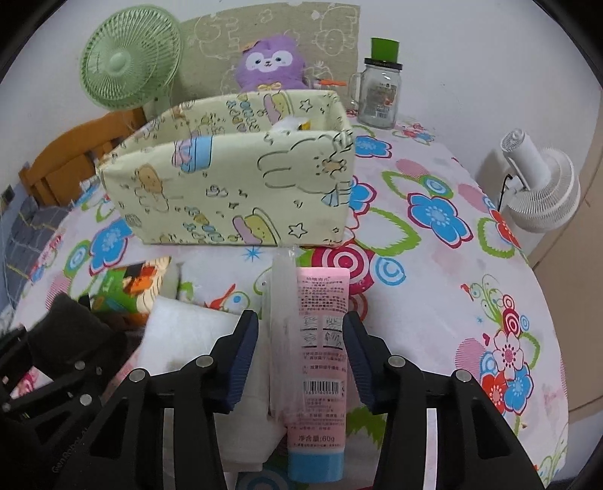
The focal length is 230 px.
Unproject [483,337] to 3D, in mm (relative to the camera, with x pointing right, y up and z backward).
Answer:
(145, -62, -132)

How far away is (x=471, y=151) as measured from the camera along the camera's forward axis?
504 millimetres

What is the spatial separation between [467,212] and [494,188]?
2.083ft

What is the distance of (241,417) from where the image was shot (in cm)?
8.1

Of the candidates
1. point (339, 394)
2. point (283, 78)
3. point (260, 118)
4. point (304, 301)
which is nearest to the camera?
point (339, 394)

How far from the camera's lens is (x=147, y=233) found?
0.591ft

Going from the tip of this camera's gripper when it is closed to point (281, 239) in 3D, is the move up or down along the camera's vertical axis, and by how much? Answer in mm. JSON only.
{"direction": "up", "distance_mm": 51}

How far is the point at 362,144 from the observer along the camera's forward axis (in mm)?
326

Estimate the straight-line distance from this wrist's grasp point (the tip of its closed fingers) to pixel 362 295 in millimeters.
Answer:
57

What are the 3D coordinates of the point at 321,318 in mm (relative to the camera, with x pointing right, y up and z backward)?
(13, -36, -135)

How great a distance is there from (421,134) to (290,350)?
476 millimetres

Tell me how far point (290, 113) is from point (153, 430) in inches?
11.24

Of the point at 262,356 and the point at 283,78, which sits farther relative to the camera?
the point at 283,78

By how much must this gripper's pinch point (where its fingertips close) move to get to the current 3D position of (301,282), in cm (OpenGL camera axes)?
(0.0, 1.9, -3.1)

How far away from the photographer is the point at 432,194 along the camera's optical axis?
24.4cm

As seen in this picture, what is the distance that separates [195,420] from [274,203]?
133 millimetres

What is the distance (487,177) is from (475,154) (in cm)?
11.5

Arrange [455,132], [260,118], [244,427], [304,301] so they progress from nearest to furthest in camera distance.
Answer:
[244,427] → [304,301] → [260,118] → [455,132]

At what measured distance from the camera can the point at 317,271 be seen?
0.17 meters

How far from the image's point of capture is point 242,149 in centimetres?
11.9

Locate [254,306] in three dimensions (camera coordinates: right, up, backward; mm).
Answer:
(-32, -34, -159)

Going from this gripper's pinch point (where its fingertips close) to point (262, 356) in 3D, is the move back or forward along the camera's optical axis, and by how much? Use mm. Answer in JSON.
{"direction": "back", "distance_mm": 23}

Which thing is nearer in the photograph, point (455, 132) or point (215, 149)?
point (215, 149)

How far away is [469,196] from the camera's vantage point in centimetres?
24.8

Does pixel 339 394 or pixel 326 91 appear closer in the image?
pixel 339 394

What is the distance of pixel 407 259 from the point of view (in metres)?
0.18
